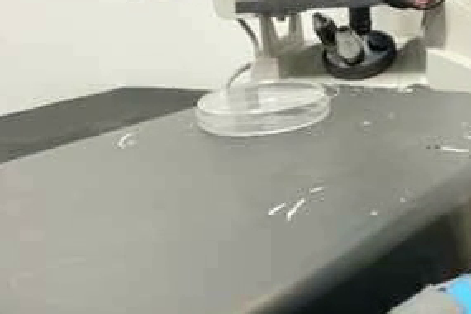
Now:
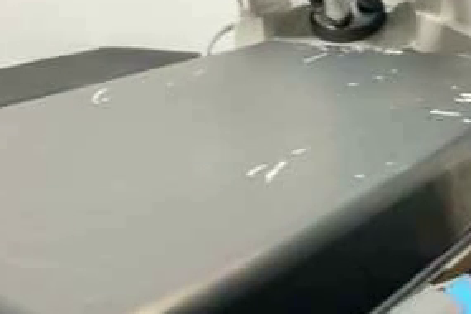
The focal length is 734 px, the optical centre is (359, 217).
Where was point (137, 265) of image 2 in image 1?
[170, 302]
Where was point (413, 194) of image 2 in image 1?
[427, 228]
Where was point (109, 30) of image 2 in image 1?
[129, 72]
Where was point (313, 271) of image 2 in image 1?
[333, 305]
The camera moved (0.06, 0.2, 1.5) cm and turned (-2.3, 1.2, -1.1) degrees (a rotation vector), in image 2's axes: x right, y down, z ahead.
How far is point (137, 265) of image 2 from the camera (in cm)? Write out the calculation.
Match in image 1: (170, 302)
Lens distortion: small
With the camera's turn undone = (170, 302) rotated by (2.3, -1.2, 1.1) degrees = (153, 269)
Disparity in x = 153 - 137 = 16 px
Pixels from centre = 153 - 359 = -206 px
Depth = (focal length × move right - pixels from centre × move ahead) / disparity = (734 × 0.06 - (-206) × 1.5) / 16 = (44.04 - (-309)) / 16 = 353.04 / 16 = 22.1 cm
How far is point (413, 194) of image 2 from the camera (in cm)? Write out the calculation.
Match in image 1: (427, 228)
Lens distortion: small
With the camera's turn undone = (427, 228) rotated by (2.3, -1.2, 1.1) degrees = (412, 200)
Disparity in y = 200 - 194 = 6 px, too small to triangulate
Depth ≈ 29.1 cm
